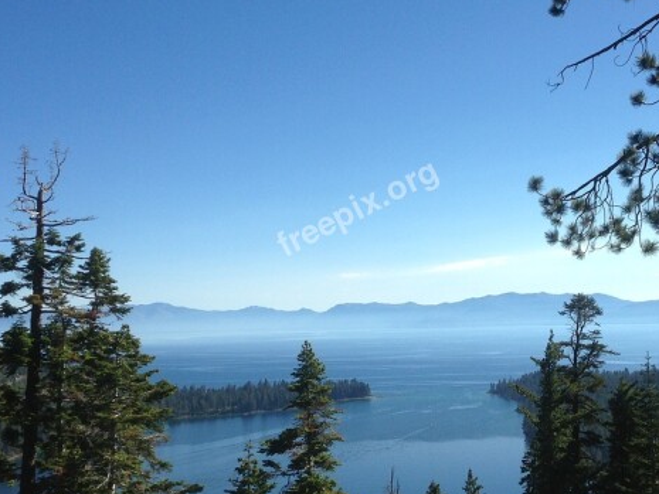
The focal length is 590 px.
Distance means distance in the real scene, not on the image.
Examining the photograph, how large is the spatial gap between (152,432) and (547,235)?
542 inches

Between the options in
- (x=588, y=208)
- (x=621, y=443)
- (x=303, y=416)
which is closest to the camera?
(x=588, y=208)

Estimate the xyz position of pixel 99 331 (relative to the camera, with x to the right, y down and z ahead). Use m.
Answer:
(-5.86, 2.22, 16.02)

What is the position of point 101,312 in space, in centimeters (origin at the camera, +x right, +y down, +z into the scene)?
(-592, 174, 1628)

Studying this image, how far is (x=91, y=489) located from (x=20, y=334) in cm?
401

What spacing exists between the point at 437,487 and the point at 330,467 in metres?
14.2

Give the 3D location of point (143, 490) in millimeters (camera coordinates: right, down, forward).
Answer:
(-4624, 6204, 15484)

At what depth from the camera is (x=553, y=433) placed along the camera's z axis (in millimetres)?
18378

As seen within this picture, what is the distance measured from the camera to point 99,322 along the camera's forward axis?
53.2 ft

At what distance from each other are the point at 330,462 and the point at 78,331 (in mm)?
7213

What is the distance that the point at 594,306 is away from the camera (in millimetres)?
19923

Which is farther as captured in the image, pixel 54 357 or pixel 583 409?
pixel 583 409

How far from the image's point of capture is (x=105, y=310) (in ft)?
53.8

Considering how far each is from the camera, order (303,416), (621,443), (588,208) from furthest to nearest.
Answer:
(621,443), (303,416), (588,208)

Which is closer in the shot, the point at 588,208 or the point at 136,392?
the point at 588,208

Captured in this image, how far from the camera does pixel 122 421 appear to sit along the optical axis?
15.0 metres

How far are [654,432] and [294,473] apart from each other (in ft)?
33.5

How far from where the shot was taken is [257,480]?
15074 mm

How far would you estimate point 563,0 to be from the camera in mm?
5609

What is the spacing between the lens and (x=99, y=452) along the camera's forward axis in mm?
14644

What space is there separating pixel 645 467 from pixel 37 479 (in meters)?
15.9

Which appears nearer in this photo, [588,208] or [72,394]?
[588,208]

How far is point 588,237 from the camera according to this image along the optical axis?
5910 millimetres
